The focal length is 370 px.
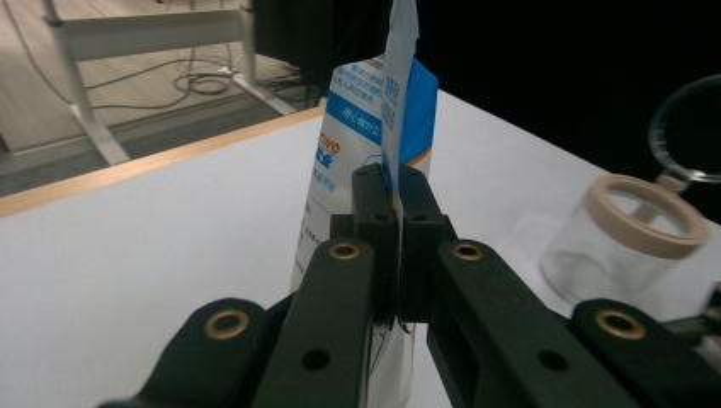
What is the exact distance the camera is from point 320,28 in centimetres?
178.6

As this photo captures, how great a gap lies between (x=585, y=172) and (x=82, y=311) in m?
0.559

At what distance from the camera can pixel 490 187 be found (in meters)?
0.429

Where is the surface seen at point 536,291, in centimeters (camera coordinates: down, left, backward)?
(7.6, -15.3, -31.9)

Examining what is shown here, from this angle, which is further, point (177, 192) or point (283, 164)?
point (283, 164)

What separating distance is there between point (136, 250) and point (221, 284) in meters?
0.075

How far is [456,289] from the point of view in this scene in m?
0.067

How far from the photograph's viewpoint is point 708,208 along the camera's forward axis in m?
1.142

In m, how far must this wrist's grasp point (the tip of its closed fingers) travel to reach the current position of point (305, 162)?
0.314

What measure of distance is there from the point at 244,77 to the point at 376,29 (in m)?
0.778

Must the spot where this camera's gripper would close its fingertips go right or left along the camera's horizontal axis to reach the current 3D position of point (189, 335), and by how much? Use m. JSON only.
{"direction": "left", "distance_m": 0.032}

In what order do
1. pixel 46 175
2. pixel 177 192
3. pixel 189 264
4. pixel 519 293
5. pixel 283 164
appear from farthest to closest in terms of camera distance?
1. pixel 46 175
2. pixel 283 164
3. pixel 177 192
4. pixel 189 264
5. pixel 519 293

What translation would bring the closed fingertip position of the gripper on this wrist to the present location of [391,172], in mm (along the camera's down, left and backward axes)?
(-4, -4, 5)

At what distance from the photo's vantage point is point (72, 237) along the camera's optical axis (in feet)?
0.936

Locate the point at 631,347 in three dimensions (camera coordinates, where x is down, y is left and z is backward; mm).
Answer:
(22, -41, -55)

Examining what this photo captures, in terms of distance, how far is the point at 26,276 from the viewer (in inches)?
9.99

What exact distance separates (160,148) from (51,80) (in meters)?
0.737

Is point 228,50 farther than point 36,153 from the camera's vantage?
Yes

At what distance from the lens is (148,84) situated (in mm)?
1858

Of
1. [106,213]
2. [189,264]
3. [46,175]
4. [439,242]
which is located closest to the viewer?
[439,242]

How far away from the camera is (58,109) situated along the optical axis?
5.049 ft

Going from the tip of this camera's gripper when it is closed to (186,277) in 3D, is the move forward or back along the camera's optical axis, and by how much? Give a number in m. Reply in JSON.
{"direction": "forward", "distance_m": 0.166}

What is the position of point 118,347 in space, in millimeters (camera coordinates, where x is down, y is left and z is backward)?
(89, 151, -227)

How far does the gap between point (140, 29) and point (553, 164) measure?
1586 millimetres

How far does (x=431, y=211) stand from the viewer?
3.52 inches

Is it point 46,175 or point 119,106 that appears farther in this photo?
point 119,106

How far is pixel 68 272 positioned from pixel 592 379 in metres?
0.321
